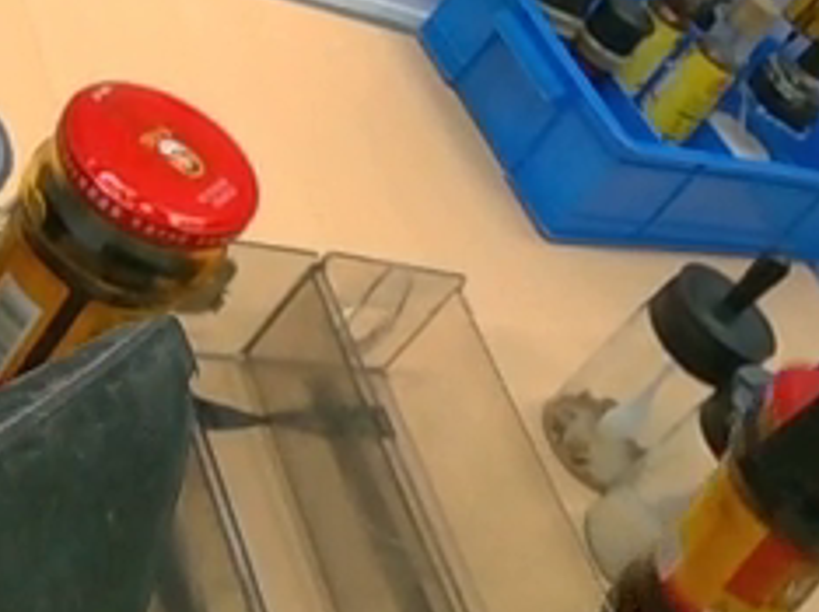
If they were matching objects, which would take up fewer pixels in this wrist-camera shot, the red lid at [152, 159] or the dark round lid at [712, 323]? the dark round lid
If a sensor reports each object's distance from the lens in meters, which reading would be higher, the dark round lid at [712, 323] or the red lid at [152, 159]? the dark round lid
From the camera's view, is the claim 'the red lid at [152, 159] is not left of the dark round lid at [712, 323]' mistaken? yes
If the two objects switched spots, which would shift left in the camera's view, the red lid at [152, 159] or the dark round lid at [712, 323]? the dark round lid
